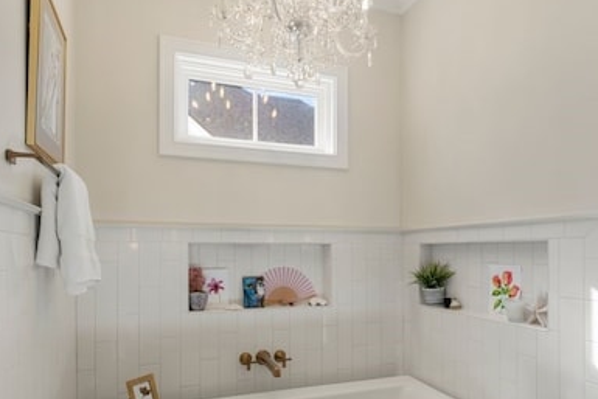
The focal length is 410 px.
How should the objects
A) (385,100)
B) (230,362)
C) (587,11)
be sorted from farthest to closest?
1. (385,100)
2. (230,362)
3. (587,11)

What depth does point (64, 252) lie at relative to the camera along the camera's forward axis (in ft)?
4.40

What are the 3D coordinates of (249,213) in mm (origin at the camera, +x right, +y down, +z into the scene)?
(-266, 86, 2219)

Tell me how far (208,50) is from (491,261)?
1818mm

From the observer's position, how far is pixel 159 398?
1.89 metres

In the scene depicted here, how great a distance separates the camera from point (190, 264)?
2.23 meters

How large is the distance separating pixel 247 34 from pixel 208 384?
1.68m

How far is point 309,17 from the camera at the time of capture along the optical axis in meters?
1.51

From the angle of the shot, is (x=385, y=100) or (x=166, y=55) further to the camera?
(x=385, y=100)

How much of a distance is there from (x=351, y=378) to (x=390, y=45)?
2.04 meters

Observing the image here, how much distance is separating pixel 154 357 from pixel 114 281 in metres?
0.43

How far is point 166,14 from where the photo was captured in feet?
7.28

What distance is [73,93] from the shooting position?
202 centimetres

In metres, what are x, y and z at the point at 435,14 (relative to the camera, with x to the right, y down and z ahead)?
(0.76, -1.01, 2.33)

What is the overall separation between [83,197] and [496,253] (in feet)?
5.92

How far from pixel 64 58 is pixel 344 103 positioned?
1.41 metres

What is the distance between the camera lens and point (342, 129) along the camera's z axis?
2.44m

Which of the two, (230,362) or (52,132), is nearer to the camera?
(52,132)

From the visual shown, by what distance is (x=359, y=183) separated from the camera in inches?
96.7

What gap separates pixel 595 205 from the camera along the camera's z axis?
1.36m

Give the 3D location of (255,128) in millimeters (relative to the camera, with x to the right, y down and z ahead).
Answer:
(-243, -394, 2375)

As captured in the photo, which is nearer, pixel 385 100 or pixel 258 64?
pixel 258 64

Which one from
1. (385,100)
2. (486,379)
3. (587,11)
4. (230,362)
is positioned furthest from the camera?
(385,100)
